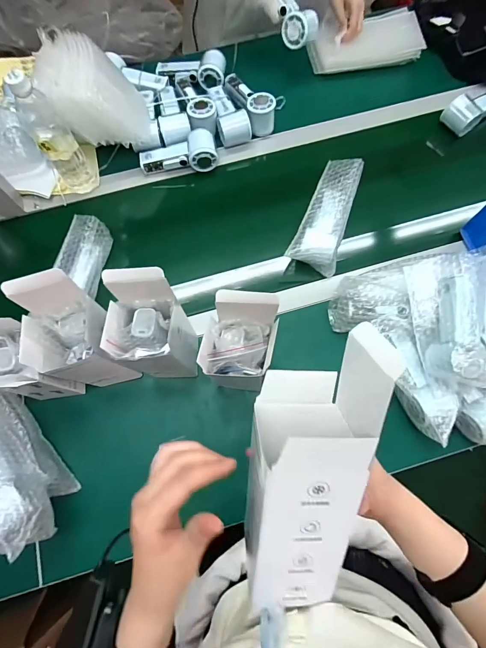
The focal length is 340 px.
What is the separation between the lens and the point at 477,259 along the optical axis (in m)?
0.498

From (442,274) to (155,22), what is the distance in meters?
1.304

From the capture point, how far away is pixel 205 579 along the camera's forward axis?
0.407 meters

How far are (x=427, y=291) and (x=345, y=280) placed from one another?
123 mm

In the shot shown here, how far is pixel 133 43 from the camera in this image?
1.216 metres

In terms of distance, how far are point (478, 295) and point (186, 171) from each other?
567 mm

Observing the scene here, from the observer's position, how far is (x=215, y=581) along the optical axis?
409mm

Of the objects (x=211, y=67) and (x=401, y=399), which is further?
(x=211, y=67)

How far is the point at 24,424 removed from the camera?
19.99 inches

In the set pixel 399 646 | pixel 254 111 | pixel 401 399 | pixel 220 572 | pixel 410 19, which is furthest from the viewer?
pixel 410 19

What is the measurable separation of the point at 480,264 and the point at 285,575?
0.482 m

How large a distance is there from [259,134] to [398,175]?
109.3 cm

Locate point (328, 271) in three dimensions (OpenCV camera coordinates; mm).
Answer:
(155, -96, 613)

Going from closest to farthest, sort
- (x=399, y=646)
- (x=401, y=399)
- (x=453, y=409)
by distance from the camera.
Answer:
(x=399, y=646)
(x=453, y=409)
(x=401, y=399)

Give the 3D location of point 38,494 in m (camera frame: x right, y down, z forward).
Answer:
(-0.269, 0.224, 0.446)

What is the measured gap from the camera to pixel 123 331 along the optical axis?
1.365ft

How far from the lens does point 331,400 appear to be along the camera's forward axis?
0.292 meters

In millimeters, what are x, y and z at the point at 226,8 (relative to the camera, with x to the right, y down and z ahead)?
(-36, -675, 726)

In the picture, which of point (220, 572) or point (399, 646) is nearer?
point (399, 646)

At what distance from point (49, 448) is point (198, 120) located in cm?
64.7

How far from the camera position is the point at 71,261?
56.8 cm

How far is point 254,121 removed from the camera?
682 millimetres

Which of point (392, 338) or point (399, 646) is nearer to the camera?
point (399, 646)
